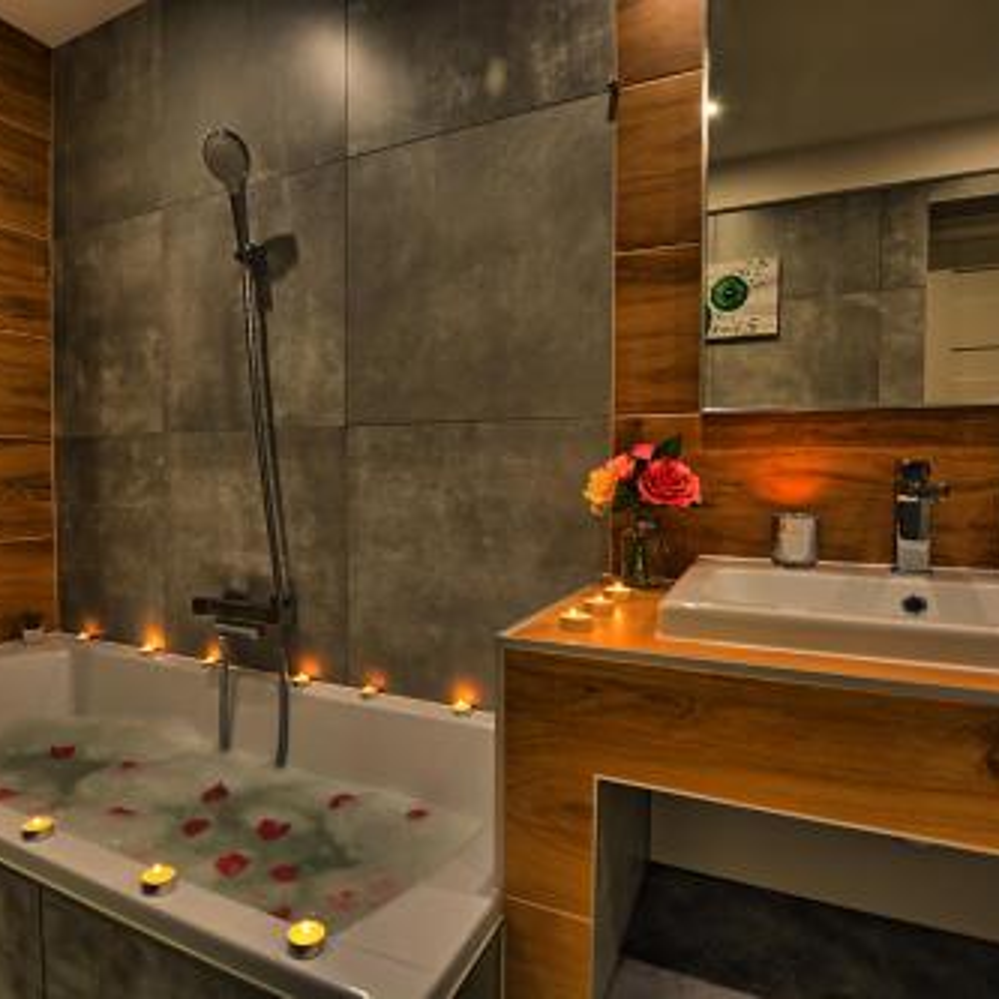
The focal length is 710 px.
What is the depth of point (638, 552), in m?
1.377
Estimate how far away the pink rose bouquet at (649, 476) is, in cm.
130.0
